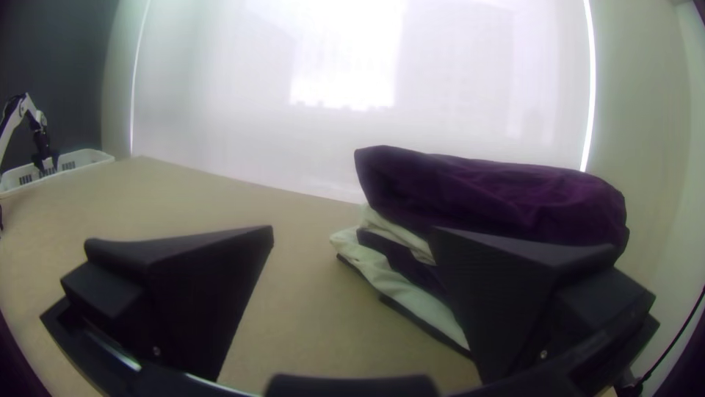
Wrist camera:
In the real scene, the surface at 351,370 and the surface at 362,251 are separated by 15 centimeters, point to point.
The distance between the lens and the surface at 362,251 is 30 centimeters.
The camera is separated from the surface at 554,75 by 51 centimeters.
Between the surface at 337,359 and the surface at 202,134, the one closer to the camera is the surface at 337,359.
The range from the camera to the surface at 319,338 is 20 centimeters.
